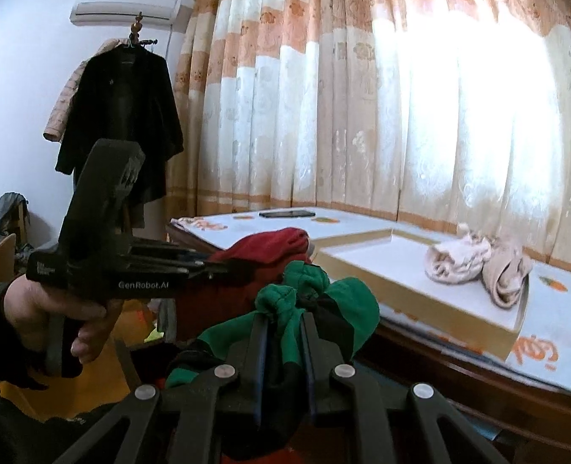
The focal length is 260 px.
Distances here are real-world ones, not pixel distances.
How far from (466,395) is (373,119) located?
2.544ft

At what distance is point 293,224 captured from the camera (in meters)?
0.552

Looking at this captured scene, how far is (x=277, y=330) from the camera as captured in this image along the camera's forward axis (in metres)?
0.104

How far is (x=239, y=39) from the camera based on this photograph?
1125mm

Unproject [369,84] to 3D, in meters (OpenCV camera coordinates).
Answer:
(0.268, -0.477, 0.708)

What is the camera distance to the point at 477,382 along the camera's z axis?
0.122m

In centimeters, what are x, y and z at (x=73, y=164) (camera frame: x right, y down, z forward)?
(-87.7, -30.7, 78.9)

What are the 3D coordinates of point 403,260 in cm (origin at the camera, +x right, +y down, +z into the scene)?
(16.8, 3.7, 34.0)

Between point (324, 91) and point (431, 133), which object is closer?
point (431, 133)

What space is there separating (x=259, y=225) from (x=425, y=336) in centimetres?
41.3

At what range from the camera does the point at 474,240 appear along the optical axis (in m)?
0.291

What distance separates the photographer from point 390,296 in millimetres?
219

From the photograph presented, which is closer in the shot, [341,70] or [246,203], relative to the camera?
[341,70]

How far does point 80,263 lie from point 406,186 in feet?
2.481

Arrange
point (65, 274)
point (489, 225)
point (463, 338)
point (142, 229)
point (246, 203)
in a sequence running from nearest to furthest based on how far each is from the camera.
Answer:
point (65, 274)
point (463, 338)
point (489, 225)
point (246, 203)
point (142, 229)

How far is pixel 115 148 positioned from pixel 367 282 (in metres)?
0.245

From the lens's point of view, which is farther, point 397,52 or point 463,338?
point 397,52

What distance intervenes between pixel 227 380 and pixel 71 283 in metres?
0.155

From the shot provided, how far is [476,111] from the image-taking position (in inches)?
19.01

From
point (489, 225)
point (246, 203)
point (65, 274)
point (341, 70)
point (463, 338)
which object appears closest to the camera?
point (65, 274)

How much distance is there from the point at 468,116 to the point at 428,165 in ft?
0.625

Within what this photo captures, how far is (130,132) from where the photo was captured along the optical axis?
3.233 ft

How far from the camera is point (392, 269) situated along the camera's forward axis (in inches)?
11.76
